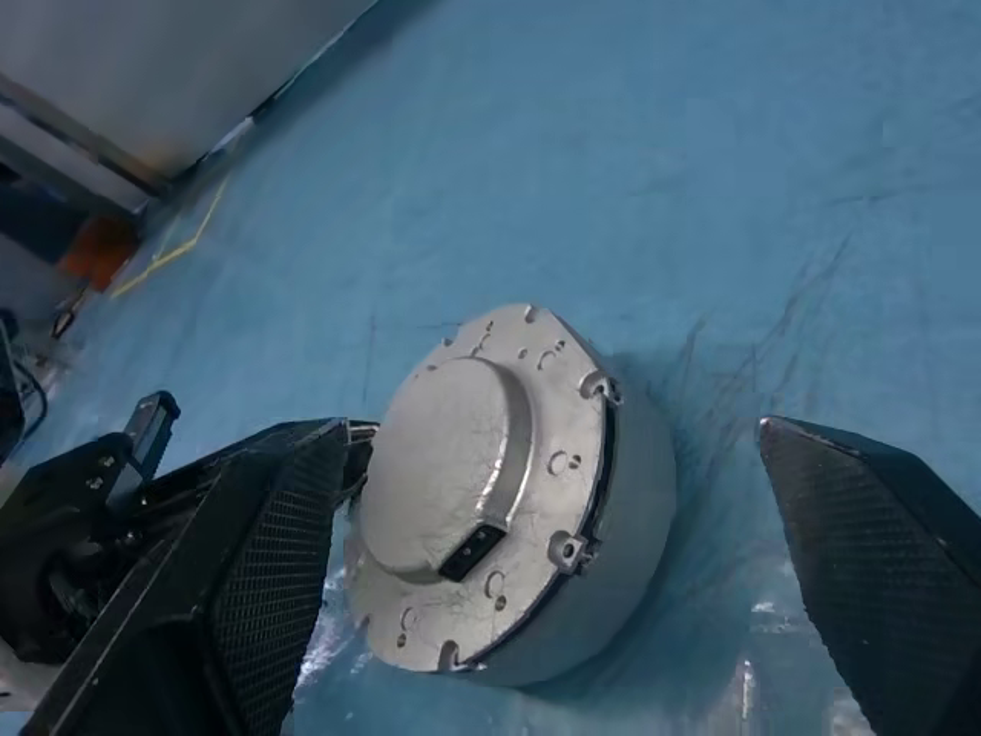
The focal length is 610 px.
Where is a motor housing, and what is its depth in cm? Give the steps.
Location: (613, 522)
Edge pixels: (462, 672), (571, 327)
Apparent span = √((571 - 462)² + (672 - 327)²) = 362 px
Real span ≈ 8.8 cm
Depth = focal length · real span / apparent span = 610 · 8.8 / 362 = 14.8 cm
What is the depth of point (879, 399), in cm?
14.3
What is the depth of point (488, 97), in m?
0.35
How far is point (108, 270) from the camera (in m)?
0.95
